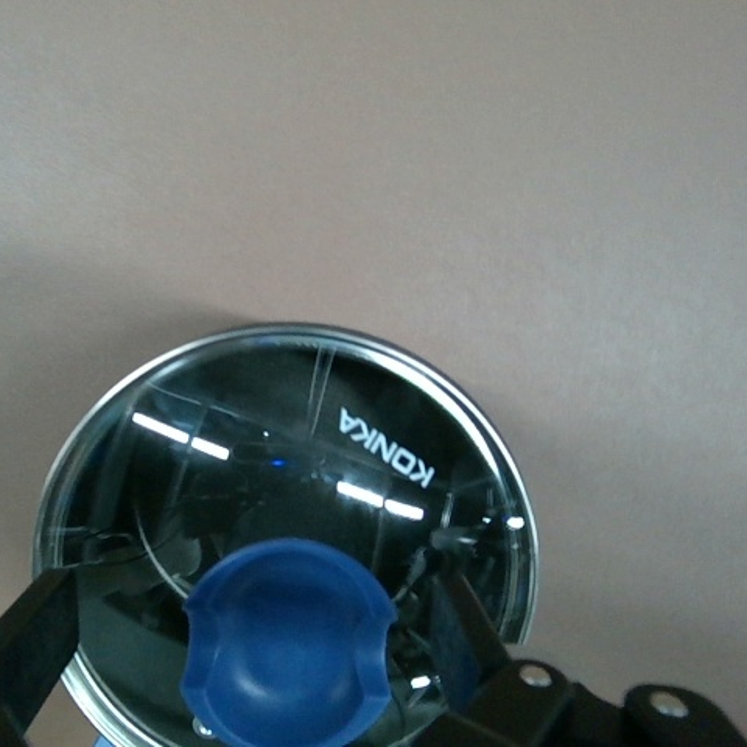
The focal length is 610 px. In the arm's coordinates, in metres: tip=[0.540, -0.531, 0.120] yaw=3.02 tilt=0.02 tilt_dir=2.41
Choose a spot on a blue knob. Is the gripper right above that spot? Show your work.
Blue knob: at (288, 646)
Spot straight below the gripper: (254, 608)
Gap right in the picture ≈ 0.009 m
Gap up in the picture ≈ -0.009 m
Picture right, in the arm's axes = (cos(yaw), sin(yaw)) = (cos(3.02), sin(3.02)) = (-0.993, 0.121)
Picture up, in the arm's axes = (-sin(yaw), cos(yaw)) = (-0.121, -0.993)
Move = gap right * picture right + gap up * picture up = 0.009 * (-0.993, 0.121) + (-0.009) * (-0.121, -0.993) = (-0.008, 0.010) m
Target = tip + move = (0.540, -0.531) + (-0.008, 0.010) = (0.532, -0.521) m
Length of the move = sqrt((-0.008)^2 + 0.010^2) = 0.013 m
Lined up (within 0.02 m)? 0.013 < 0.02, so yes
